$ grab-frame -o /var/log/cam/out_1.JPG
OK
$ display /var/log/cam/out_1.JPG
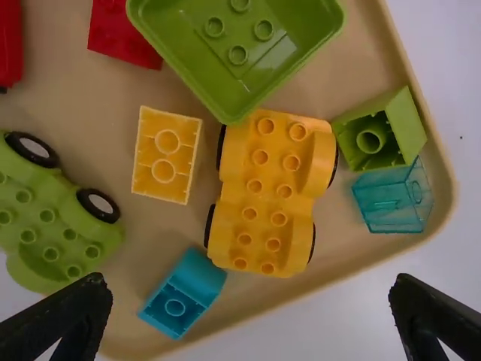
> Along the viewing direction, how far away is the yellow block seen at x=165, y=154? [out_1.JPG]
15.9 cm
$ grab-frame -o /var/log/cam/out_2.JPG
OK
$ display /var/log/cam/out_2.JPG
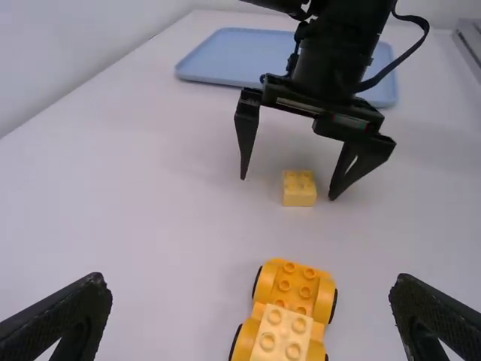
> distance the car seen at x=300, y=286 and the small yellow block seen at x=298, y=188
10.7 cm
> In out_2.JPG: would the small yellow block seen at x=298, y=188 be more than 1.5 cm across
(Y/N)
Y
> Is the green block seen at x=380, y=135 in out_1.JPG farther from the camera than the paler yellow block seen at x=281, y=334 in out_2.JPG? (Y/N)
N
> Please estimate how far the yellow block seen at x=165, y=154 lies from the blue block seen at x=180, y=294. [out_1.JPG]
9.0 cm
